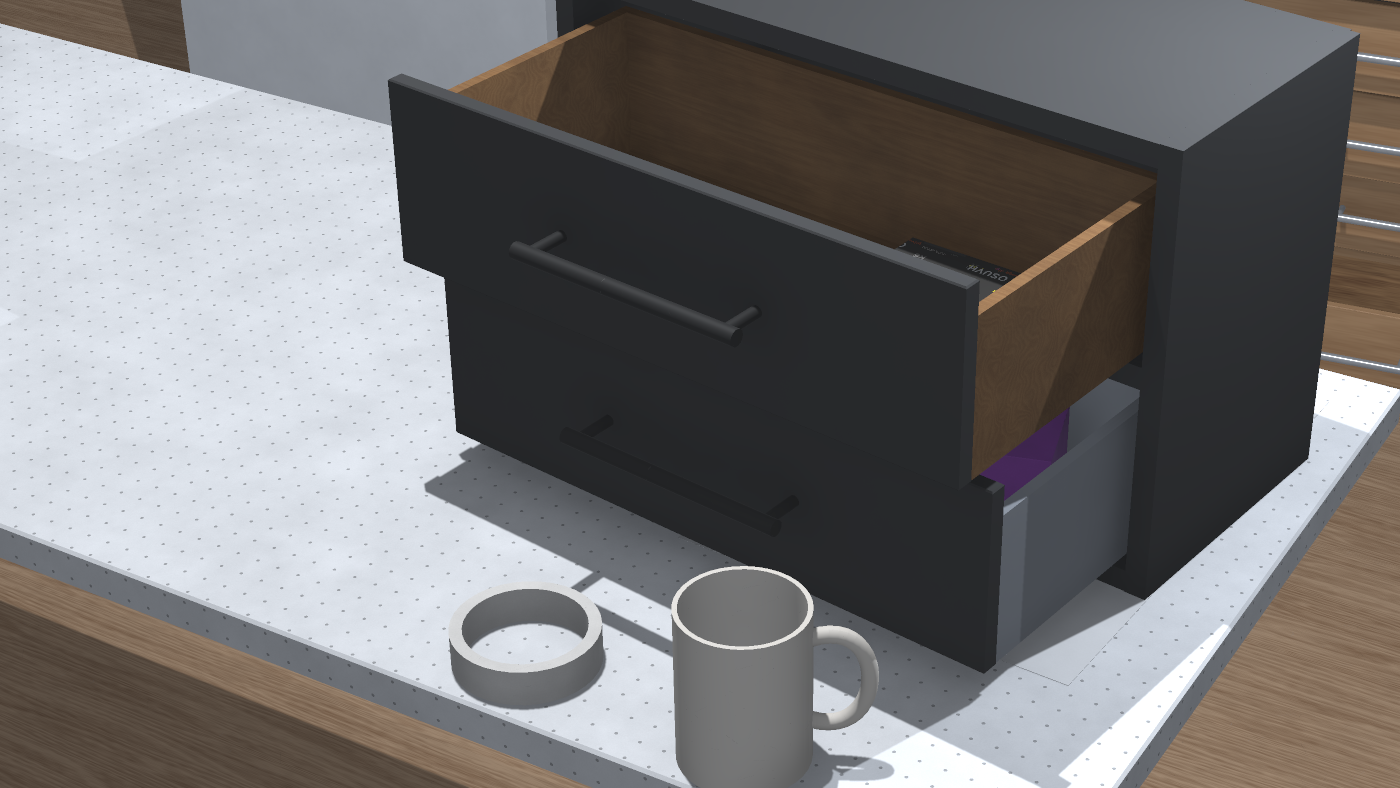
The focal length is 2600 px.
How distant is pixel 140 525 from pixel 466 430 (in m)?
0.223

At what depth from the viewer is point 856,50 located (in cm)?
157.3

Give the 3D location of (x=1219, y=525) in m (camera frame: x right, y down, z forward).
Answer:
(0.331, 0.084, 1.658)

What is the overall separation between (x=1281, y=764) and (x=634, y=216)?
1545 mm

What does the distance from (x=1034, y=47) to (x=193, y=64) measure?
197.7 centimetres

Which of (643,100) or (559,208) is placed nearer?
(559,208)

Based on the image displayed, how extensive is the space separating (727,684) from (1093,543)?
28.7cm

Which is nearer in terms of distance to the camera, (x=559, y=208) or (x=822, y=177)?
(x=559, y=208)

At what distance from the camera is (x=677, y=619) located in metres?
1.424

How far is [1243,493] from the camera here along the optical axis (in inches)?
65.82

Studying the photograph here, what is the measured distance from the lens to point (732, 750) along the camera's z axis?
143.6 centimetres

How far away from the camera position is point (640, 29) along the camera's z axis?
1.734 m

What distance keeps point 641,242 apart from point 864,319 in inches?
6.32

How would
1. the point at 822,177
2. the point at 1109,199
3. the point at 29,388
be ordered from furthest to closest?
the point at 29,388 → the point at 822,177 → the point at 1109,199

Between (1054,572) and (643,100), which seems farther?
(643,100)

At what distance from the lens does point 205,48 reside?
3318mm

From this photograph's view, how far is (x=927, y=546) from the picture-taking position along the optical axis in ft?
4.930

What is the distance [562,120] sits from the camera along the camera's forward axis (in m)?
1.720

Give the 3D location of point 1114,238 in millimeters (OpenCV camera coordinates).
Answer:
(234, -88, 1470)

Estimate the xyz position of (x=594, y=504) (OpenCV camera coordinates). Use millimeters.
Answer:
(-69, 73, 1708)

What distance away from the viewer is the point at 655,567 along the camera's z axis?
1.645 meters

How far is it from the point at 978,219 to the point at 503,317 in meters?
0.311

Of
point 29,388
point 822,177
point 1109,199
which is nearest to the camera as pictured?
point 1109,199
